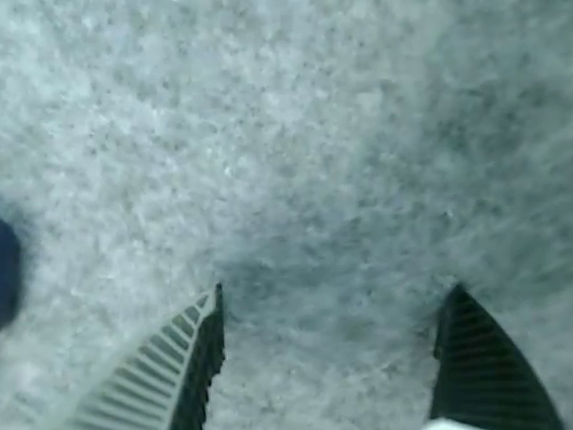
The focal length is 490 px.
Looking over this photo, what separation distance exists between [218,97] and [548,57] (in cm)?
8.2

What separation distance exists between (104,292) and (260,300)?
0.046 metres

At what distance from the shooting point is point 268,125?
0.128 m

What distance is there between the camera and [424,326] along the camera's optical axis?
14.8cm

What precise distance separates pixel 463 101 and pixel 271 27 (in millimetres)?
52

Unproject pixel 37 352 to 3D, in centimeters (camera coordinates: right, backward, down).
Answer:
(-7.8, -15.1, 4.3)

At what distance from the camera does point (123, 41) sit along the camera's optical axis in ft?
0.399

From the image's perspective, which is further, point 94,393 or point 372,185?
point 372,185

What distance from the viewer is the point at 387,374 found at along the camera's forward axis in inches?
6.03

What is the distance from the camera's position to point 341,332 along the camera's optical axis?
148 millimetres

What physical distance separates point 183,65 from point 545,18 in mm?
89

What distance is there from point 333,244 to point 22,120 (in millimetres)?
90

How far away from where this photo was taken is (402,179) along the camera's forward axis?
133 millimetres

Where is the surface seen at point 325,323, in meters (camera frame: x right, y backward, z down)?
(0.012, -0.147, 0.033)

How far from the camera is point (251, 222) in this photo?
13.6 cm

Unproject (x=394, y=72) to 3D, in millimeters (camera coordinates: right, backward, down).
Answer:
(27, -124, -36)

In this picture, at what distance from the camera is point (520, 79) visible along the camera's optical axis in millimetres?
125

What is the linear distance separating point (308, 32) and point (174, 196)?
0.055 meters

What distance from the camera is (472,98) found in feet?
0.414

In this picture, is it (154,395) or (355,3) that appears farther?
(355,3)
